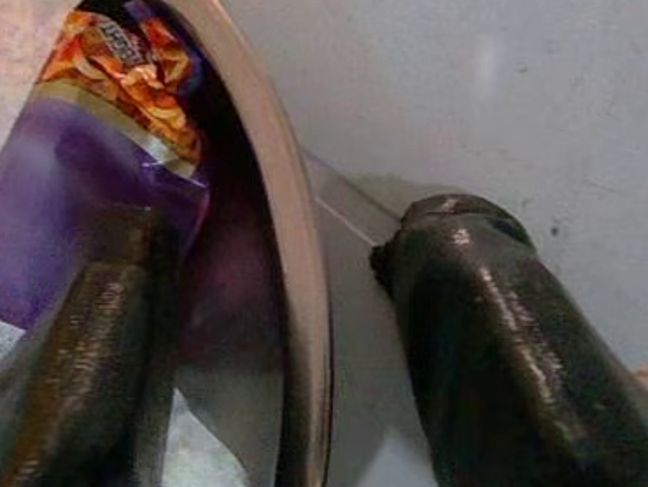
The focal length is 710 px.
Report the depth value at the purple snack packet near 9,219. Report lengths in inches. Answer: Roughly 4 in from the viewpoint.
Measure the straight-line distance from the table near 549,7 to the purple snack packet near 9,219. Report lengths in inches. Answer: That's roughly 3 in.
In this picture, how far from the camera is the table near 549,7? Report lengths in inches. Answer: Depth: 4 in.
